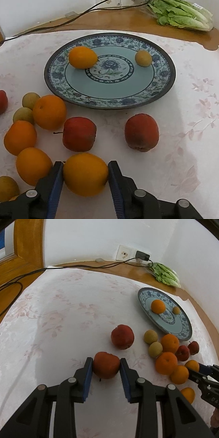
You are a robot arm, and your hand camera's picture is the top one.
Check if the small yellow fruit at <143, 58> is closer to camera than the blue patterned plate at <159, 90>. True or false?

False

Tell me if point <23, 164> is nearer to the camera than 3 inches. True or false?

False

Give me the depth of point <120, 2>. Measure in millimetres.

Point <120, 2> has a depth from the camera of 437 millimetres.

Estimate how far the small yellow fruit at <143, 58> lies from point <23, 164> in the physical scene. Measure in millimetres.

As the crow flies, point <23, 164> to the small yellow fruit at <143, 58> is 186 millimetres.

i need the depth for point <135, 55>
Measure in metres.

Measured from the camera, point <135, 55> is 0.202 metres away.

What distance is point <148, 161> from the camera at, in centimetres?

Point <148, 161> lies at roughly 12.8 centimetres from the camera.

